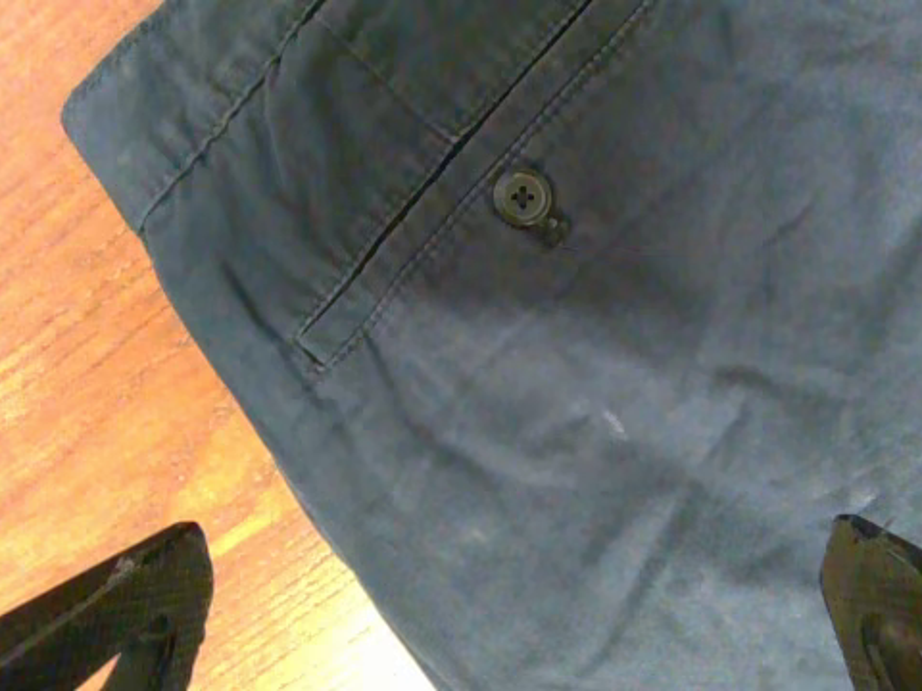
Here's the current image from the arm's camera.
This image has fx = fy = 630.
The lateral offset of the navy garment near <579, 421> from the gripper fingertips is 0.02 m right.
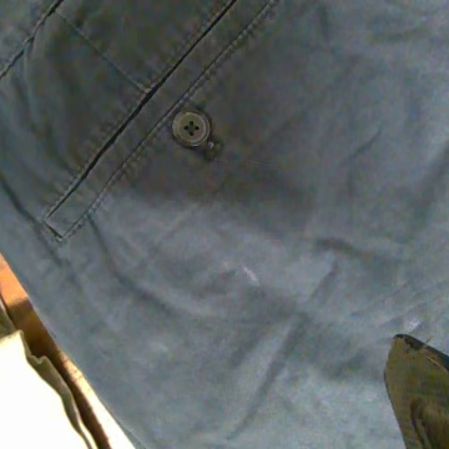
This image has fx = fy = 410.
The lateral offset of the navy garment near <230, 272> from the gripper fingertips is 0.02 m right.
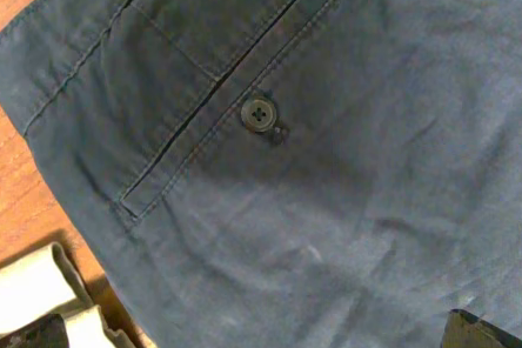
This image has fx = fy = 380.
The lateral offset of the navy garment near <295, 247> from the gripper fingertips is 0.02 m right.
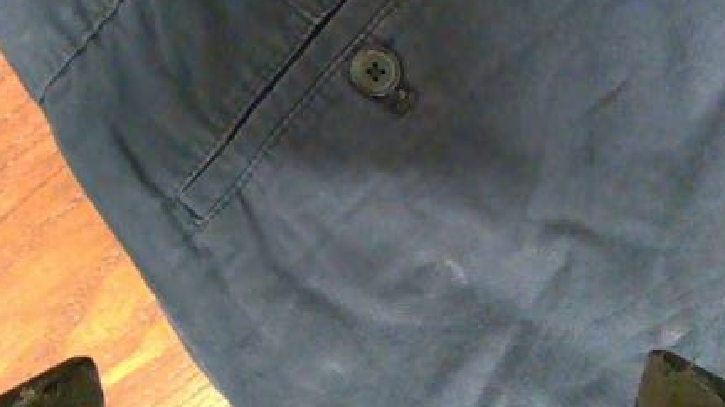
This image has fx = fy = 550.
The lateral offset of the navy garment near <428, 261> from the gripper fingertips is 0.02 m right.
